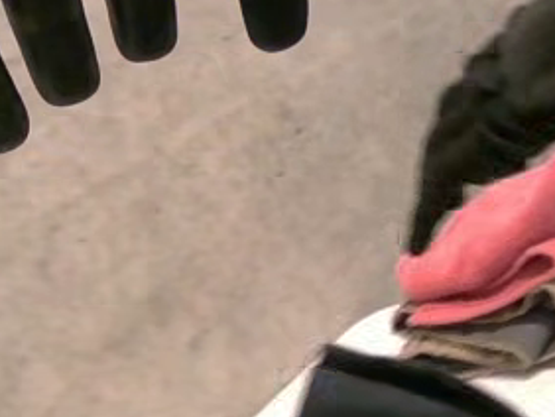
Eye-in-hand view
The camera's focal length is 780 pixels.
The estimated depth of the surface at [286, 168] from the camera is ninety-eight centimetres.
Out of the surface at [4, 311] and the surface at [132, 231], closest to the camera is the surface at [4, 311].
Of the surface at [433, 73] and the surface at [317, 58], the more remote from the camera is the surface at [433, 73].
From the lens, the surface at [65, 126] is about eighty centimetres away.
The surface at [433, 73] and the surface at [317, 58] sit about twenty-five centimetres from each other.
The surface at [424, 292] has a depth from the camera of sixty-five centimetres.
